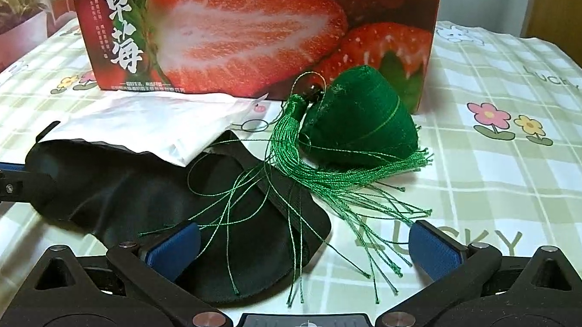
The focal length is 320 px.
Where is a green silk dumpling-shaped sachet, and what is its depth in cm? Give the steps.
Pixel: (363, 121)
Opposite edges: (328, 87), (377, 167)
Apparent span = √((377 - 328)² + (167 - 87)²) = 94 px
Actual span ≈ 5.1 cm
Depth = focal length · actual span / apparent span = 320 · 5.1 / 94 = 17.4 cm
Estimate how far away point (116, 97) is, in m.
0.264
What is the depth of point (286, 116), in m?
0.192
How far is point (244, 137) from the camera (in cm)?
21.6
